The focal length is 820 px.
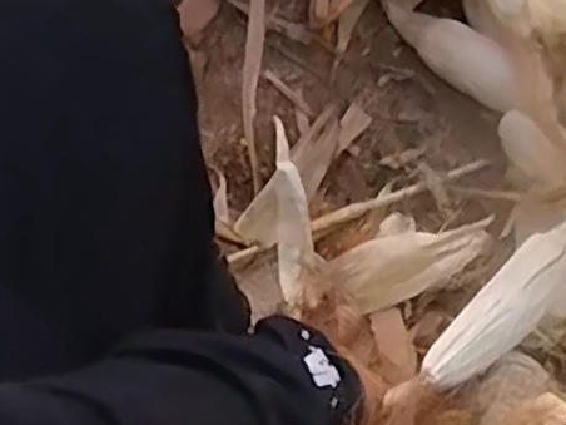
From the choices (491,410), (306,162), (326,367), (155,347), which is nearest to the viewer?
(155,347)

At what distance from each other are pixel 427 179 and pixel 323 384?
1.316 ft

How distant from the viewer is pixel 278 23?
831 millimetres

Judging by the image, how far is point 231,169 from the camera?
0.79 metres

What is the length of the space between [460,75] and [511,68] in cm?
6.7

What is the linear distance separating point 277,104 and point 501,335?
343mm

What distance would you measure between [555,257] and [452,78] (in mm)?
273

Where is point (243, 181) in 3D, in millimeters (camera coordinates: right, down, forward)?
(-38, -30, 790)

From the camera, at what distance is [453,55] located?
83.0 cm

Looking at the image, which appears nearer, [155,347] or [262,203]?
[155,347]

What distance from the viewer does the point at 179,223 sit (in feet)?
1.46

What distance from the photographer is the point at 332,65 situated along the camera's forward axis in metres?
0.85

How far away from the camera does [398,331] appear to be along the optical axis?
70.2cm

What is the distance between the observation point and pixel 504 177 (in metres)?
0.83

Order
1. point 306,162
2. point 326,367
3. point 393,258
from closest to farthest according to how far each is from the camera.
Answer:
1. point 326,367
2. point 393,258
3. point 306,162

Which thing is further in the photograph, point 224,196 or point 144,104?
point 224,196

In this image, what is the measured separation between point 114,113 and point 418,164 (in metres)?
0.48

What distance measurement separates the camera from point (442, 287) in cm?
72.2

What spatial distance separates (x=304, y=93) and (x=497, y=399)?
0.38m

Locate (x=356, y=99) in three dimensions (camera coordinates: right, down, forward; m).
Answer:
(0.076, -0.117, 0.853)

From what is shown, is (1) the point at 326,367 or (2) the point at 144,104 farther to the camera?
(1) the point at 326,367

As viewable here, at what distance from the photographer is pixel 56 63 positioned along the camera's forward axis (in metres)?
0.38

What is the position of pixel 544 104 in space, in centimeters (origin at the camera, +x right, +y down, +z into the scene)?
(23.6, -9.8, 74.6)
